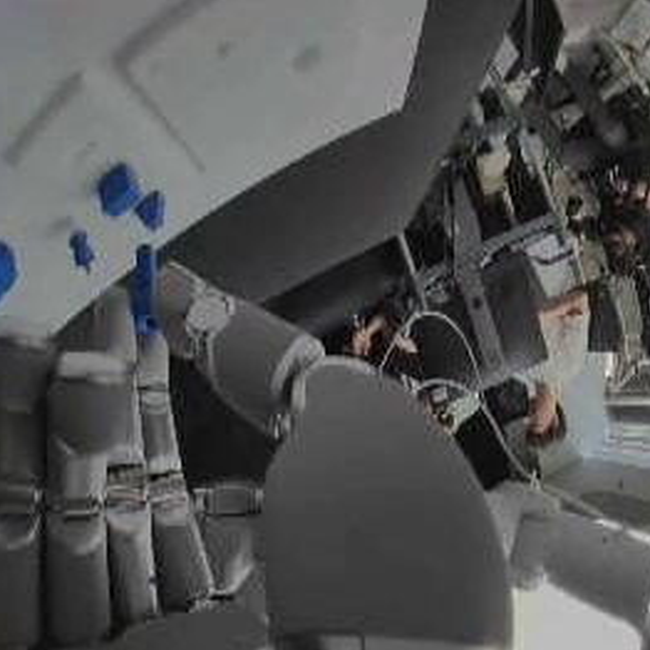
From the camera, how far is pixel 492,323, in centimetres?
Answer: 120.3
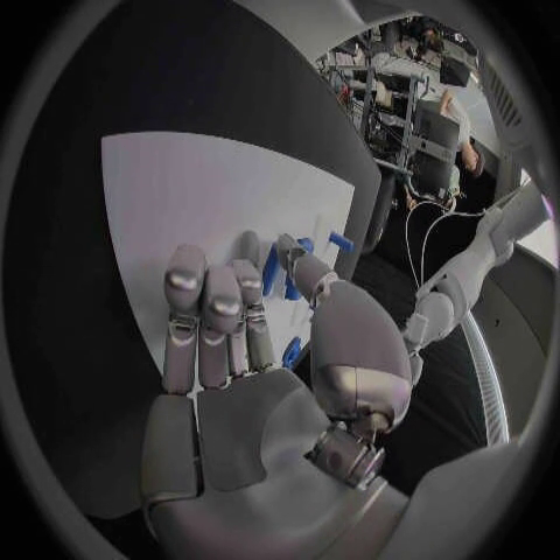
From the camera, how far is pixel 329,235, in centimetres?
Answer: 27.0
